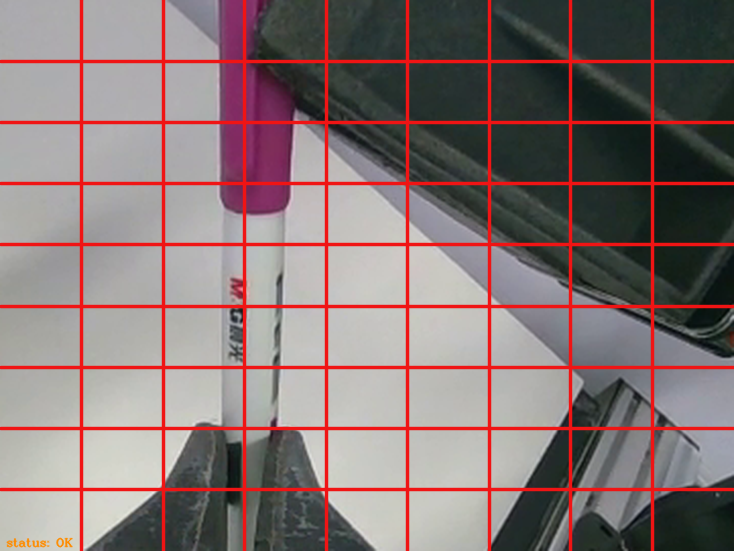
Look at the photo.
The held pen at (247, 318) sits 129mm from the camera.
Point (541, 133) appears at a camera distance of 126mm.
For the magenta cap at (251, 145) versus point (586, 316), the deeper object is point (586, 316).
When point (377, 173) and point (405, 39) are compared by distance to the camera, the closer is point (405, 39).
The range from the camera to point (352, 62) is 115mm.
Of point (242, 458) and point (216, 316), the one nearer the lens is point (242, 458).
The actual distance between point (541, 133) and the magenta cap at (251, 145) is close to 44mm.
